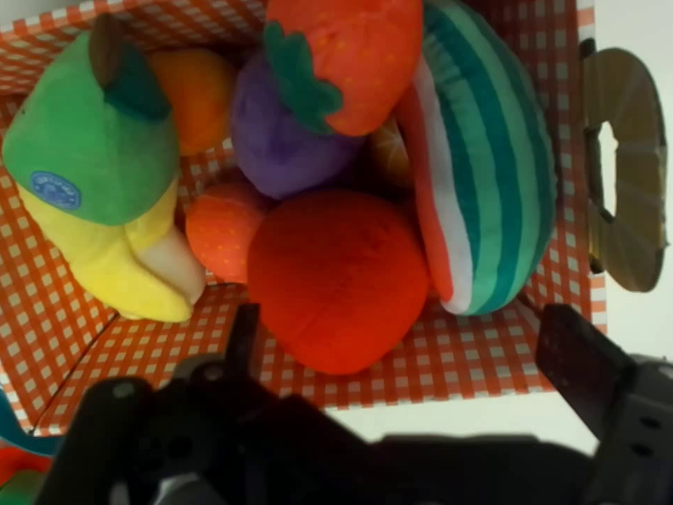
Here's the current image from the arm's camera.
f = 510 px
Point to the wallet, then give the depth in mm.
I can't see the wallet here.
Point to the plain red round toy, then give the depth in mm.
x=338, y=280, 195 mm
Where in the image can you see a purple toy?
x=281, y=139
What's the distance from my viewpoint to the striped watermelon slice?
178 mm
